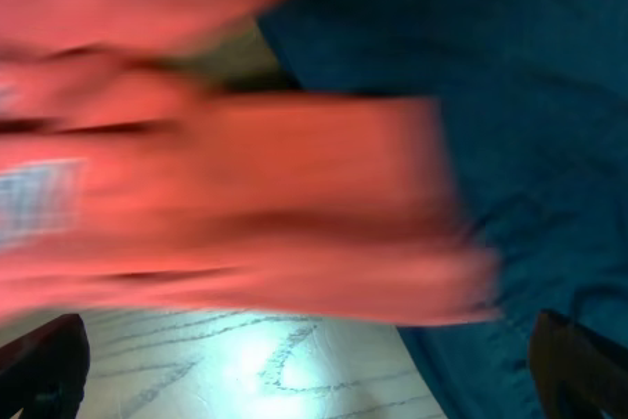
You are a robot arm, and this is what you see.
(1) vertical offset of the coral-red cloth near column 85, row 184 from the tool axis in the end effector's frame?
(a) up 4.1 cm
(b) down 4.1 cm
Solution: (b)
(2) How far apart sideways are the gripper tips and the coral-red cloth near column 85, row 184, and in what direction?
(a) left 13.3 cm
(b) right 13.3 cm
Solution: (a)
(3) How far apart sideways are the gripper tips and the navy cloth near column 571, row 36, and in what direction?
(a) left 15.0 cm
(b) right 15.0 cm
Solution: (b)
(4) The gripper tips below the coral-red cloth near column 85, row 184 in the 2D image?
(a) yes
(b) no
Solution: (a)
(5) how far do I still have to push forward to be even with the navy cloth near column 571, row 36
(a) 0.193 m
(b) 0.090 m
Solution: (a)
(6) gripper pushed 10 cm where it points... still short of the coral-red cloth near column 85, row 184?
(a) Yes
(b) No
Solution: (a)
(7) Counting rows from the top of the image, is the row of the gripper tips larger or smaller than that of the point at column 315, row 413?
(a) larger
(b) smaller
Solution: (b)
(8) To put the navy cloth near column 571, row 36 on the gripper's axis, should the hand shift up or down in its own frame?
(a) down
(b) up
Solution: (b)
